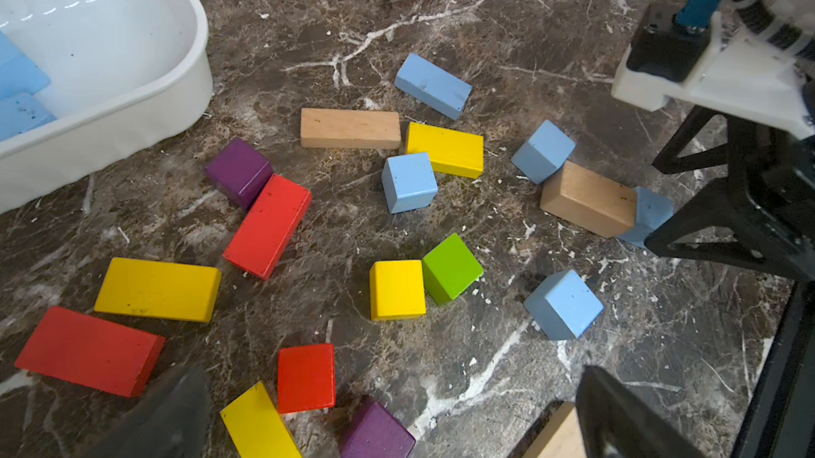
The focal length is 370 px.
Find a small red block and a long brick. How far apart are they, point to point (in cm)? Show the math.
Small red block: pixel (305, 374), depth ≈ 19.7 cm
Long brick: pixel (431, 87), depth ≈ 30.6 cm
Difference in the image plane ≈ 18.5 cm
Depth difference = 30.6 − 19.7 = 10.9 cm
Straight-line distance = √(difference in the image plane² + depth difference²) = √(18.5² + 10.9²) = 21.5 cm
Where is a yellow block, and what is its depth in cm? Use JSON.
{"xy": [262, 442], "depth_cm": 19.5}
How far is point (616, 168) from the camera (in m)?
0.326
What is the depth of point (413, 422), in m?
0.223
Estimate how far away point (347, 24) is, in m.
0.337
